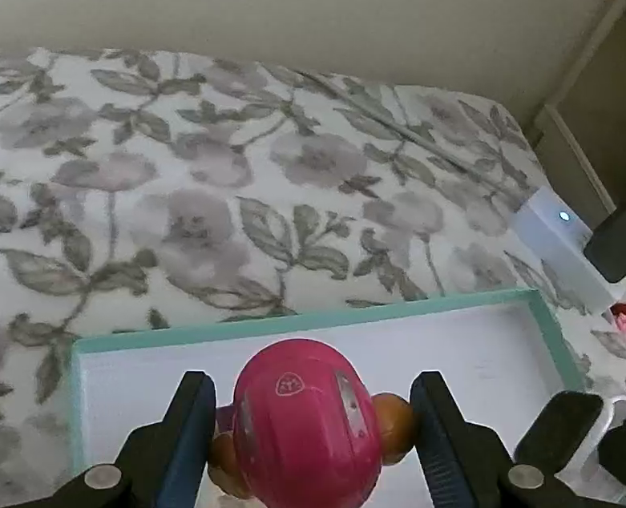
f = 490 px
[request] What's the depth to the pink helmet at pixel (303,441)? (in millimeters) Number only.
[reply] 91
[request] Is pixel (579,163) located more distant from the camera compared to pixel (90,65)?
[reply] yes
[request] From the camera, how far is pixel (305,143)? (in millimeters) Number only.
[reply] 382
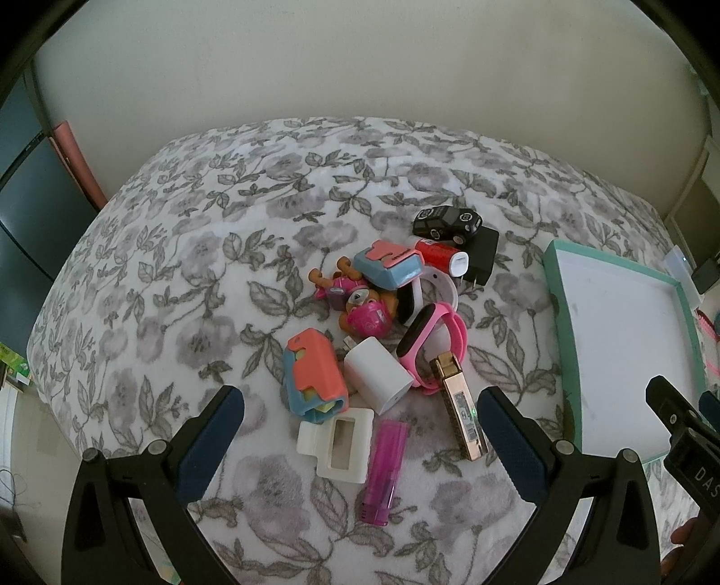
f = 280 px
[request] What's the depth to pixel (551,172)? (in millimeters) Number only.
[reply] 340
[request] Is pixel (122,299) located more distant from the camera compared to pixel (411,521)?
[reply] yes
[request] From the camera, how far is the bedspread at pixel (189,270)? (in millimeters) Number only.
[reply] 284
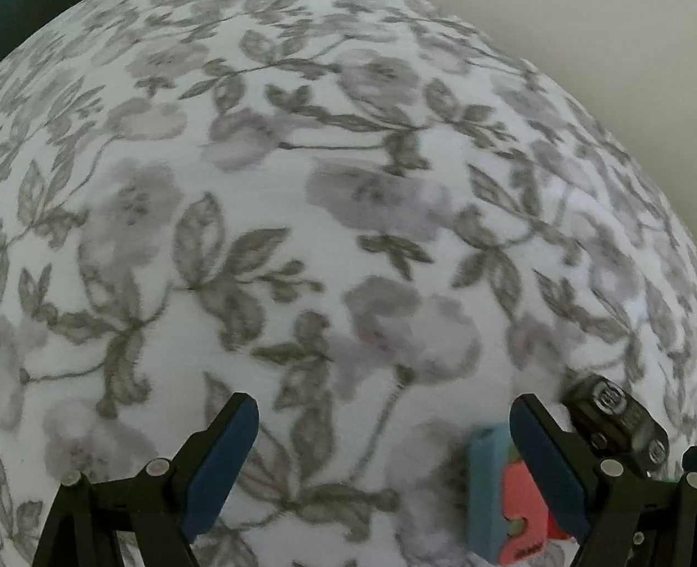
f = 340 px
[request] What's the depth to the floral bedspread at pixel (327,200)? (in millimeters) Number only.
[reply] 167
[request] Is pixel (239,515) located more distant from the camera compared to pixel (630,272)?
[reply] no
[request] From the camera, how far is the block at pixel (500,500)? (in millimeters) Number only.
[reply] 113
